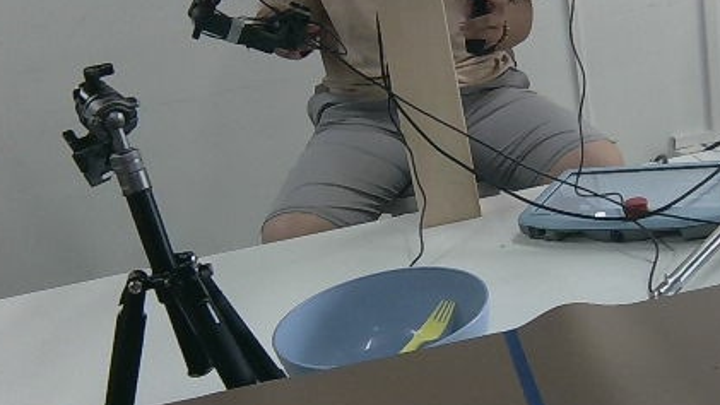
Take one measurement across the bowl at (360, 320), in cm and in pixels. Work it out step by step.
Actual span: about 19.5 cm
Opposite edges: (273, 339), (486, 290)
Apparent span = sqrt((486 - 273)^2 + (339 - 290)^2) = 219 px
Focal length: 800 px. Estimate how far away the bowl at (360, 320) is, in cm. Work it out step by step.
Depth = focal length * actual span / apparent span = 800 * 19.5 / 219 = 71.2 cm
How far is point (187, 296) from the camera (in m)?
0.642
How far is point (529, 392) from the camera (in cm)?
53.3
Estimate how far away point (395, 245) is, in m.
1.155
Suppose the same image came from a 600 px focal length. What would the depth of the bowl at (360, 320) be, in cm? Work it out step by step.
Depth = focal length * actual span / apparent span = 600 * 19.5 / 219 = 53.4 cm
